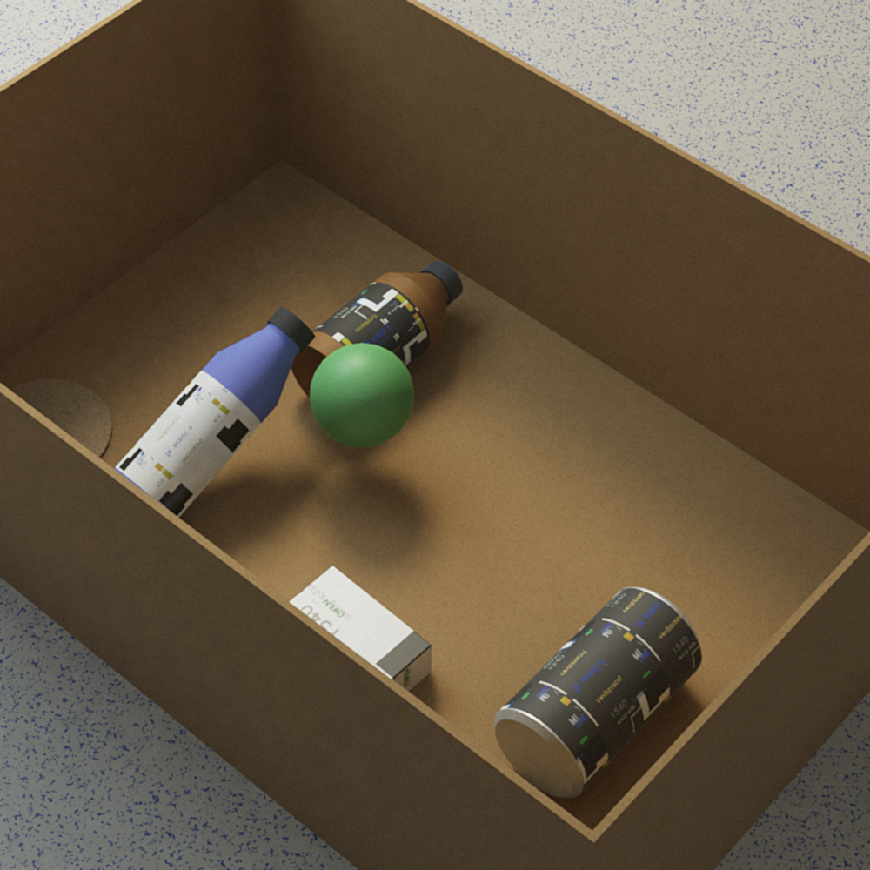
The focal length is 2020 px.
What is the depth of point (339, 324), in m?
1.341
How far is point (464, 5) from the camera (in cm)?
165.2
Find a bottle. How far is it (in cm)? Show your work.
Location: (385, 318)
Edges: (353, 298), (407, 366)
Size in pixels = √((407 - 353)² + (366 - 298)²) = 87 px
Physical size ≈ 5.8 cm
Depth = focal length · physical size / size in pixels = 2020 · 5.8 / 87 = 134.7 cm
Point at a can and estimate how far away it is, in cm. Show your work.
Location: (598, 692)
Edges: (558, 651), (638, 731)
Size in pixels = √((638 - 558)² + (731 - 651)²) = 113 px
Physical size ≈ 6.5 cm
Depth = focal length · physical size / size in pixels = 2020 · 6.5 / 113 = 116.2 cm
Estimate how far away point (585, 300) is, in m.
1.371
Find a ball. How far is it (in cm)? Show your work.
Location: (362, 395)
Edges: (310, 395), (413, 395)
Size in pixels = 413 - 310 = 103 px
Physical size ≈ 6.5 cm
Depth = focal length · physical size / size in pixels = 2020 · 6.5 / 103 = 127.5 cm
